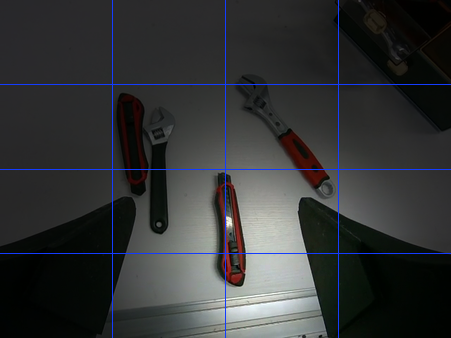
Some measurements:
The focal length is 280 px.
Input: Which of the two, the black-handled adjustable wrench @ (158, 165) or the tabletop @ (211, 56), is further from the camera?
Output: The tabletop.
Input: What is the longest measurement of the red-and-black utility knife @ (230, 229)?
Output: 6.1 inches.
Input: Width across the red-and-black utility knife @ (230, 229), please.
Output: 1.3 inches.
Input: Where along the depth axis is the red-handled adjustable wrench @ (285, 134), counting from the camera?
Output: 17.8 inches.
